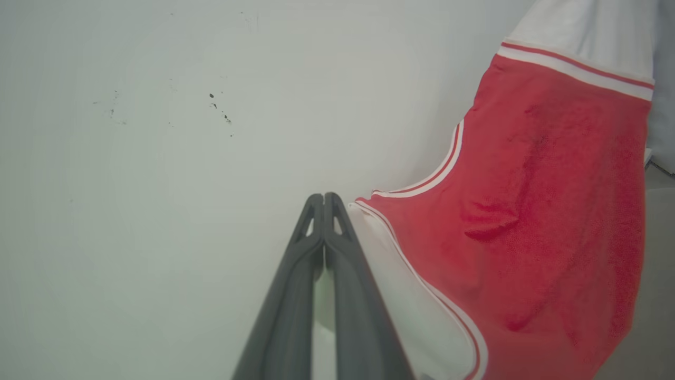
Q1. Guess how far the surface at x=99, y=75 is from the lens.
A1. Approximately 26.1 cm.

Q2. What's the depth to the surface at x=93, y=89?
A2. Roughly 26.2 cm from the viewpoint.

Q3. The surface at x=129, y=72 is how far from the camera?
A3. Close to 26.9 cm.

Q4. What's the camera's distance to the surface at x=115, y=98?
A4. Roughly 26.8 cm from the viewpoint.

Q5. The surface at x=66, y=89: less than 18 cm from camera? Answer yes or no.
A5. No.

